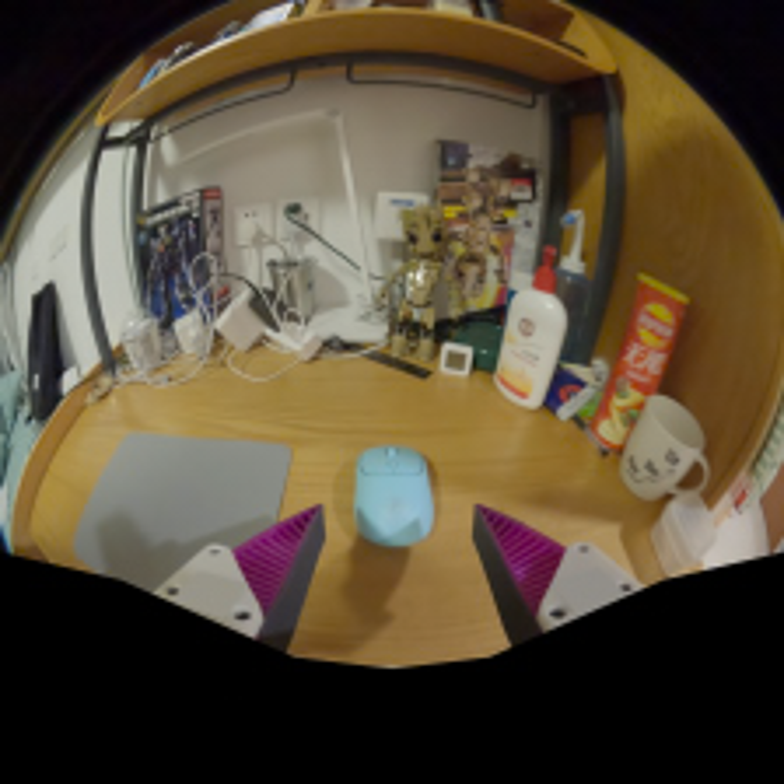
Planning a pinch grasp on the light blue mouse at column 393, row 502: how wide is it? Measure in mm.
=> Just about 60 millimetres.
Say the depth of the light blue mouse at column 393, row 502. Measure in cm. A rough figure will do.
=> Roughly 23 centimetres.
